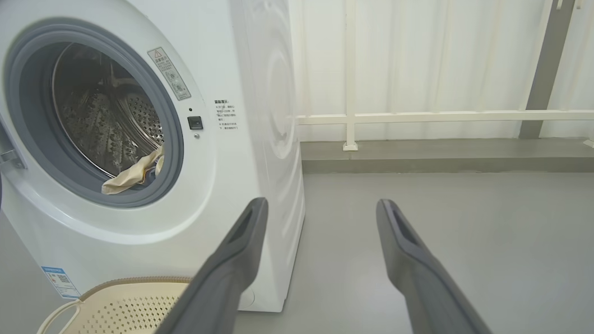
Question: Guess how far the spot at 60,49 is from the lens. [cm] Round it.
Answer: 53 cm.

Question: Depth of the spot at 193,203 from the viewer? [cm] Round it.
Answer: 53 cm.

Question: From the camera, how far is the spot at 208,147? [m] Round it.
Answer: 0.48 m.

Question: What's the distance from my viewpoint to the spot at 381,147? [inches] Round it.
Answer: 54 in.

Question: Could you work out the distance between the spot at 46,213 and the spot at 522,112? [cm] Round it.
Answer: 172 cm.

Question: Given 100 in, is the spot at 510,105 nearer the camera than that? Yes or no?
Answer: Yes.

